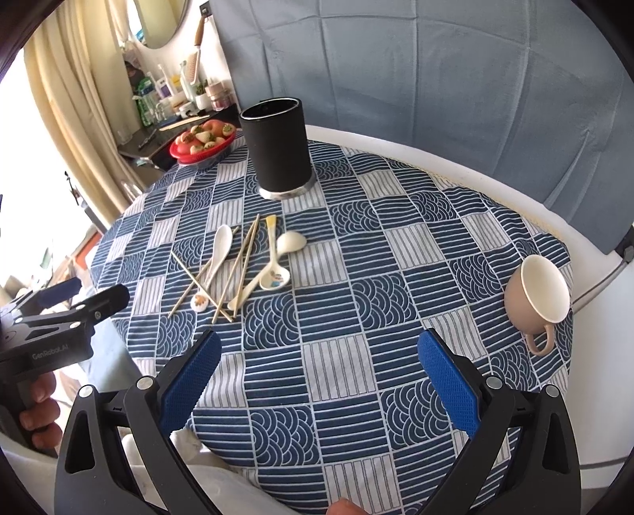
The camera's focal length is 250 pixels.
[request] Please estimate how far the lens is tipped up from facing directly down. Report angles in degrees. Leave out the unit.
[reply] 36
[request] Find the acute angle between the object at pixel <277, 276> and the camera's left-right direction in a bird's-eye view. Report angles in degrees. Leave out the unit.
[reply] 87
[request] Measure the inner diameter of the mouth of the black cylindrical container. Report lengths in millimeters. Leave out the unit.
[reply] 96
